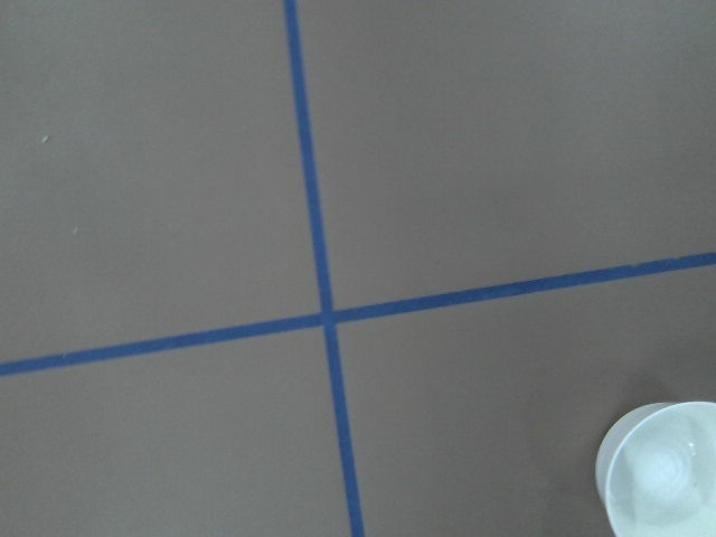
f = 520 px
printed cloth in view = no
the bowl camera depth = 39.0 centimetres
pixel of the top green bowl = top green bowl not found
